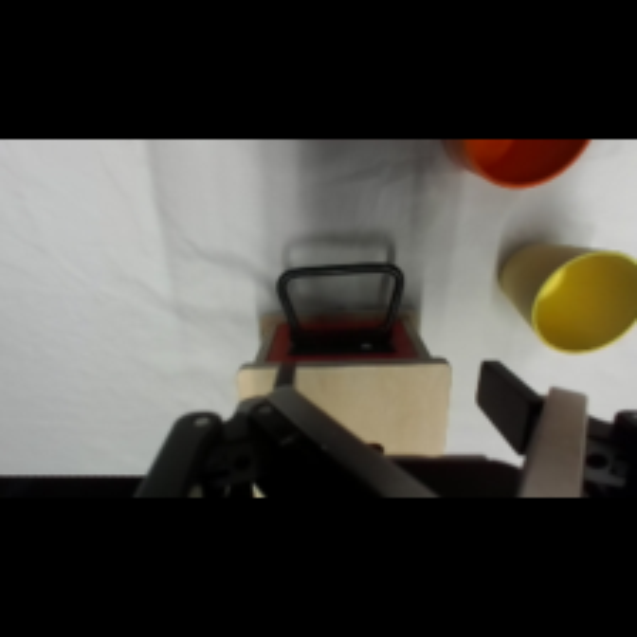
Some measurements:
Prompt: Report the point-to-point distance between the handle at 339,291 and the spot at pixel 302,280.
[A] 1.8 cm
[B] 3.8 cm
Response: B

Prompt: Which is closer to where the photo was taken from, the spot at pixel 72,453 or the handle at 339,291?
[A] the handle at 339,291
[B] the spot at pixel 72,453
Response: A

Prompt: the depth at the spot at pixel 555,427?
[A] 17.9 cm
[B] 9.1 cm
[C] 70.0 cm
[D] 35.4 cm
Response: B

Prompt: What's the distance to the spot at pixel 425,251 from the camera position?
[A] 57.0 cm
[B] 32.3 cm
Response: B

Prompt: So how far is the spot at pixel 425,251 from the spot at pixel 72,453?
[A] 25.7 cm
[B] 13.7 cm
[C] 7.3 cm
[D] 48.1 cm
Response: D

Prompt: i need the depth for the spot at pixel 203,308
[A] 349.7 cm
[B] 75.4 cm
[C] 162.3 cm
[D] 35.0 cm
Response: D

